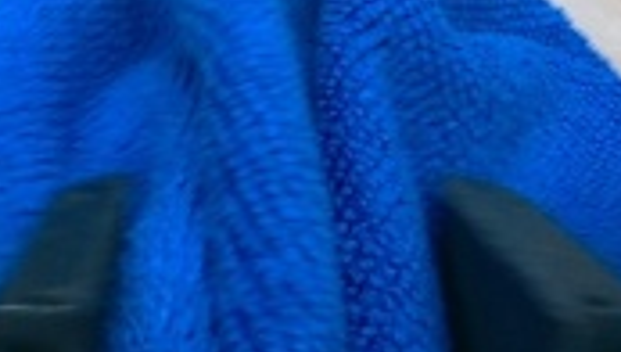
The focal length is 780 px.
Q1. Calculate the distance from the surface at <195, 271> to the surface at <48, 303>. I need it in cm. Reply in plain English.
A1. Measured point to point, the surface at <195, 271> and the surface at <48, 303> are 2 cm apart.

Q2. How much distance separates the camera from the surface at <188, 170> (cm)? Reply in plain English.
A2. The range from the camera to the surface at <188, 170> is 9 cm.

Q3. Checking: how far is the surface at <116, 170> from my camera right now (cm)? Reply in plain English.
A3. From the lens, the surface at <116, 170> is about 10 cm away.

Q4. I want to know how far the surface at <48, 303> is from the camera. I need it in cm. Reply in plain English.
A4. Looking through the camera, the surface at <48, 303> is about 7 cm away.

